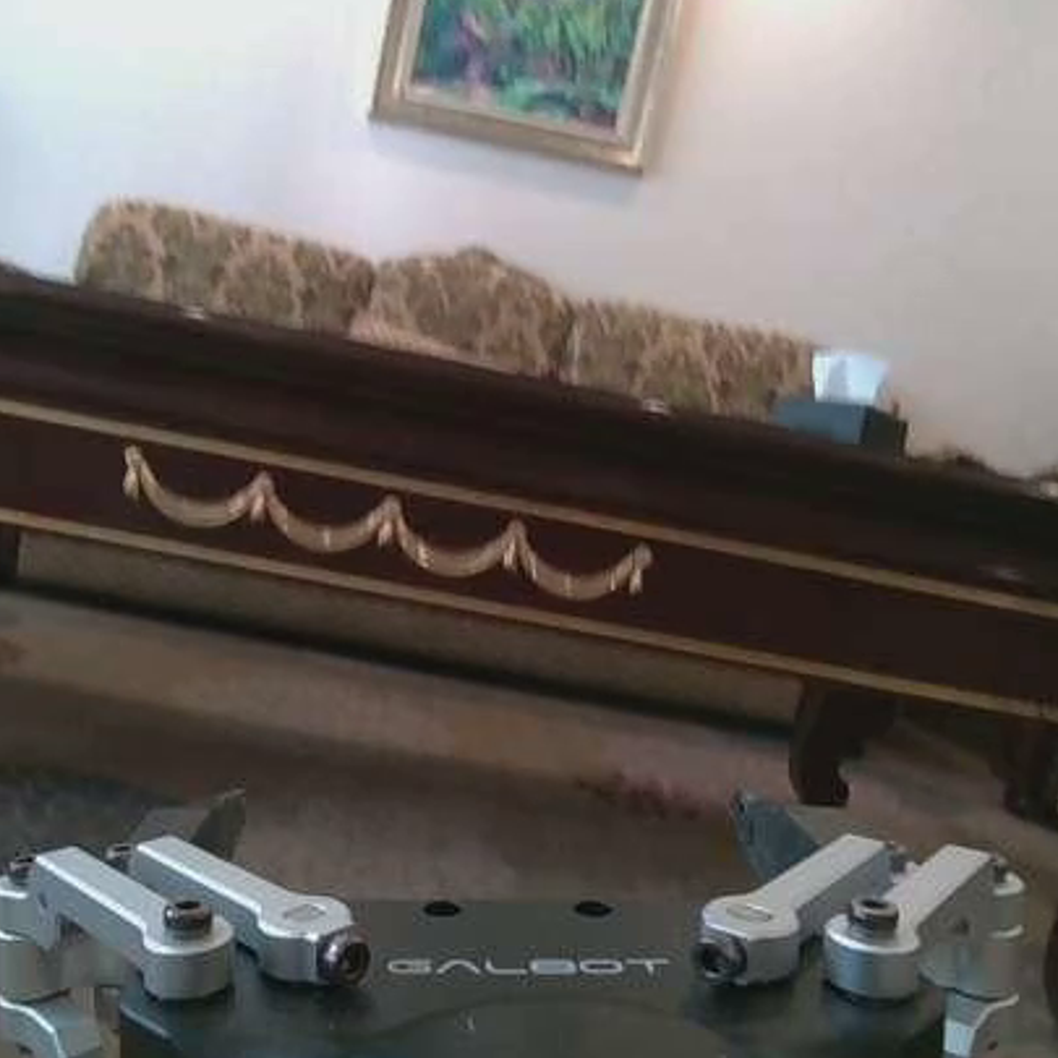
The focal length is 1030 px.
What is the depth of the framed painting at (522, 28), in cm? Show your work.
Physical size ≈ 79.9 cm
Edges: (394, 2), (667, 59)
Size in pixels = sqrt((667 - 394)^2 + (59 - 2)^2) = 279 px
Depth = focal length * physical size / size in pixels = 1030 * 79.9 / 279 = 295.0 cm
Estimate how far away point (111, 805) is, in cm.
110.9
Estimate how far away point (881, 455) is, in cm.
86.4
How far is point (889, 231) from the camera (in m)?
2.992
